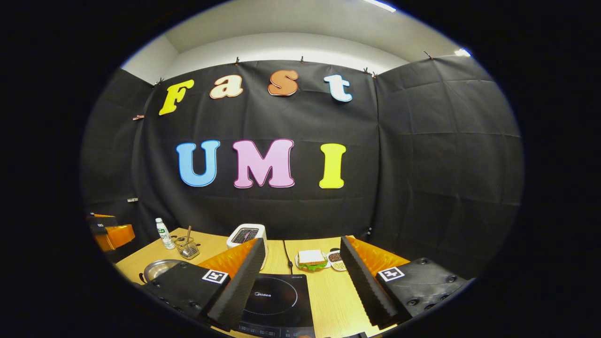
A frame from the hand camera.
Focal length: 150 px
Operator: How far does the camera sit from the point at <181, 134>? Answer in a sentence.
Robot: I'd estimate 756 mm.
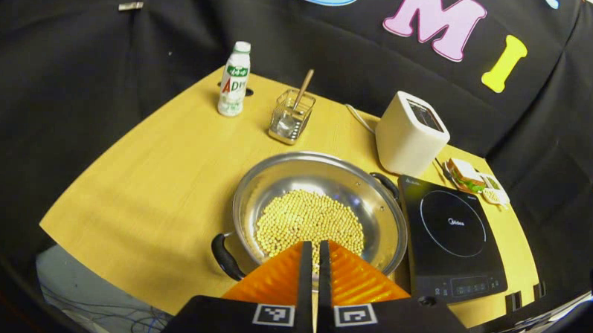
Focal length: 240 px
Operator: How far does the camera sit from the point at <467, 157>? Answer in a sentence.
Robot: I'd estimate 799 mm.
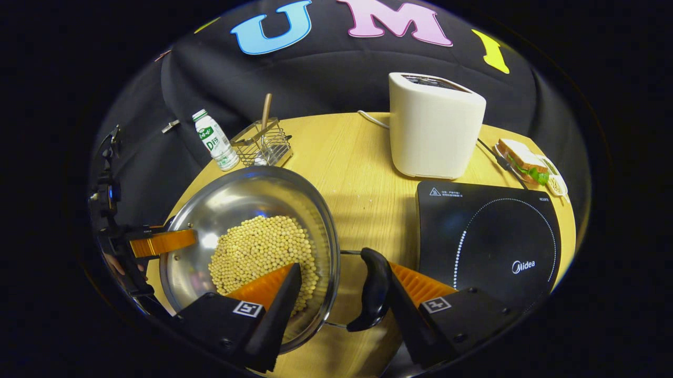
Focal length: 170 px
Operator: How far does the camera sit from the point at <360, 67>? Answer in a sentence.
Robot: I'd estimate 426 mm.
